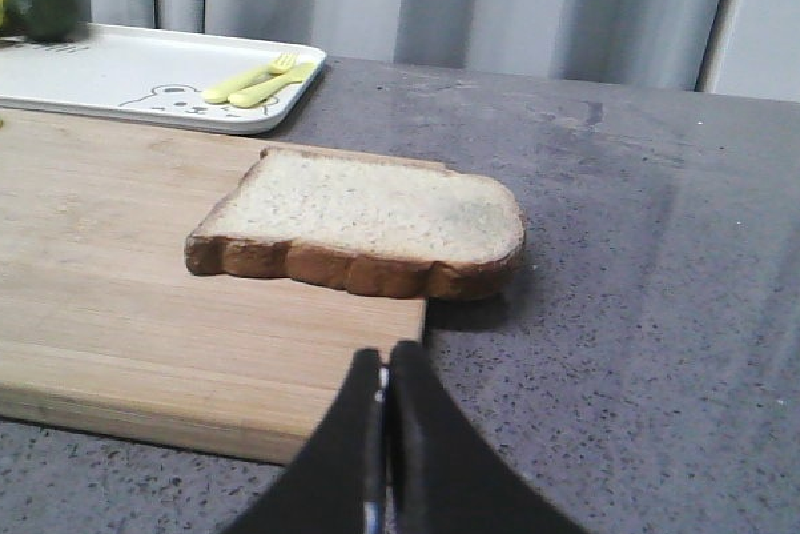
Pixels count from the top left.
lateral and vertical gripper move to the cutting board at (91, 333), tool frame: Left 10.6 cm, down 4.9 cm
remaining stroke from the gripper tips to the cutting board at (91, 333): 10.4 cm
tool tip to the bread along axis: 16.9 cm
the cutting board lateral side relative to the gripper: Left
